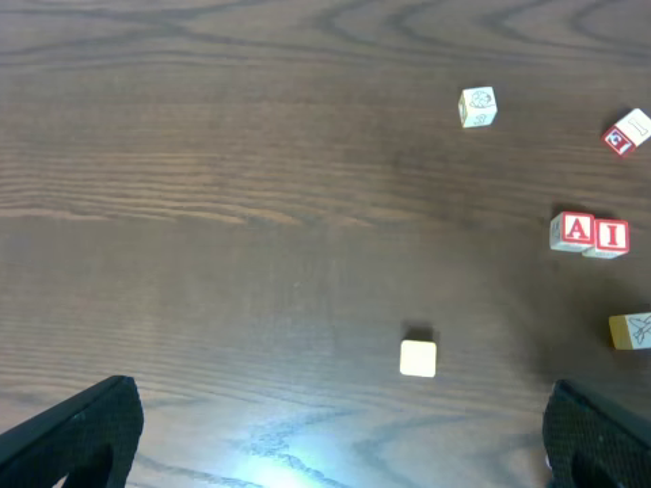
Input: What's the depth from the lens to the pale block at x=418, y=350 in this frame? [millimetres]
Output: Maybe 394 mm.
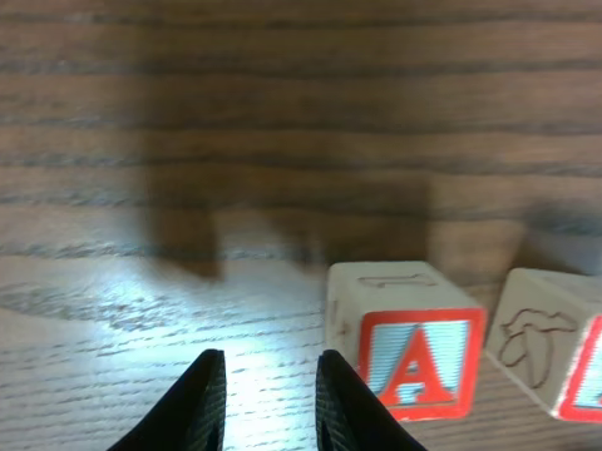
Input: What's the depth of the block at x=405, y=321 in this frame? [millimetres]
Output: Maybe 91 mm.
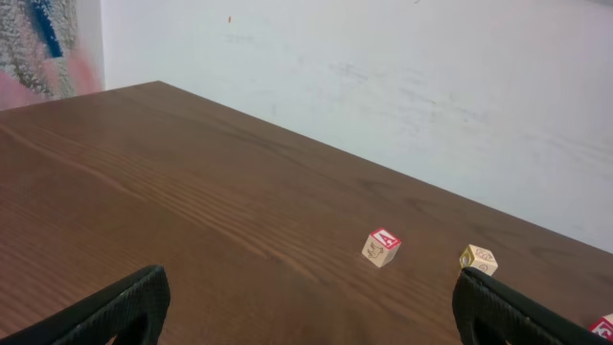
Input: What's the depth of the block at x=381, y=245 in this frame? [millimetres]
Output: Maybe 363 mm.
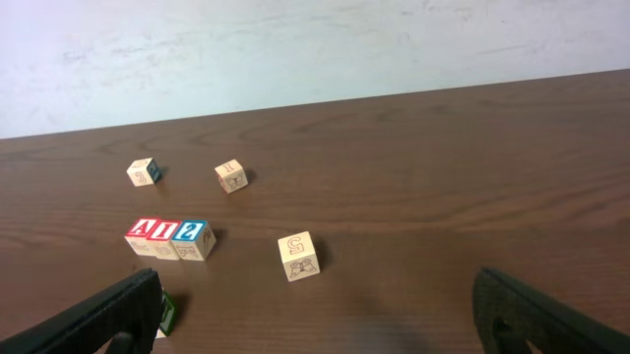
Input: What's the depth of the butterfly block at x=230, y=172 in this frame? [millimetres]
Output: Maybe 411 mm.
